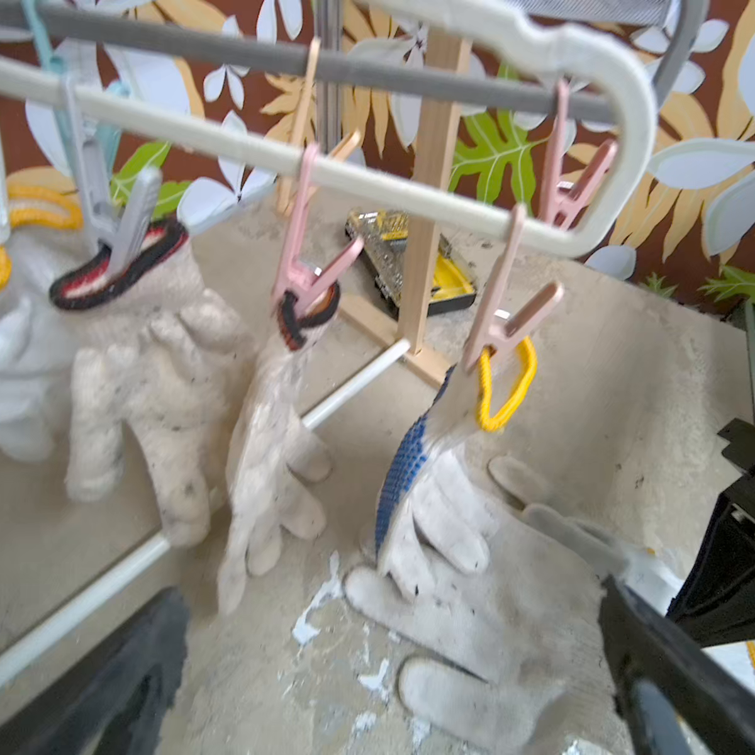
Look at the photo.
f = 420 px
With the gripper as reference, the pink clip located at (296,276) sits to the left.
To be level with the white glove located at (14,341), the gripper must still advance 15.5 centimetres.
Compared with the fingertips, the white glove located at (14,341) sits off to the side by 21.4 centimetres to the left.
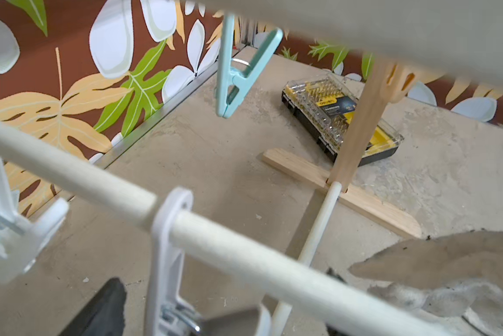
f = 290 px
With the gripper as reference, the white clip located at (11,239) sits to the left.
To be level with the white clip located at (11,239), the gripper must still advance 0.8 centimetres.
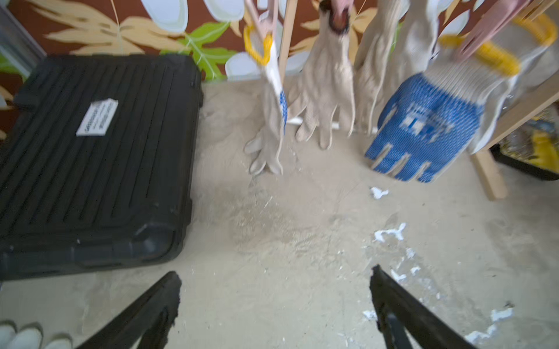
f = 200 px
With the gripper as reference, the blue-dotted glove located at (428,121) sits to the right.
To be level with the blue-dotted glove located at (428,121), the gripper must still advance 20.0 centimetres.
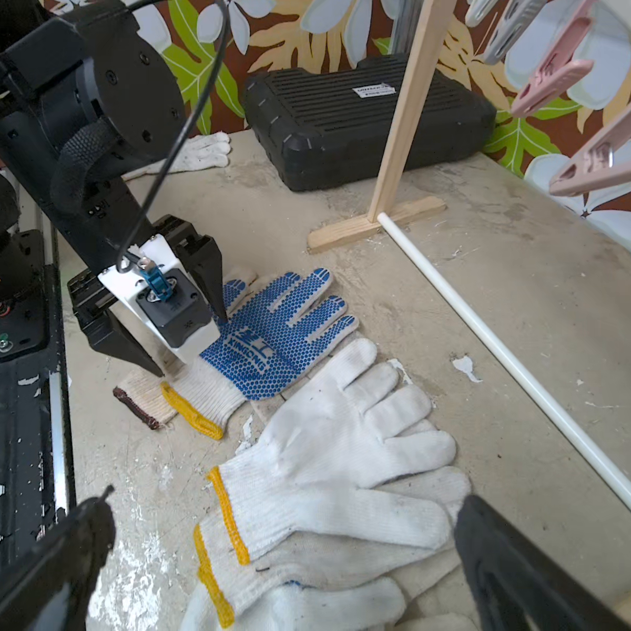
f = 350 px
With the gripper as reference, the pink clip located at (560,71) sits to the right.
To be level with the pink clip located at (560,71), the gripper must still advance 18.4 centimetres.
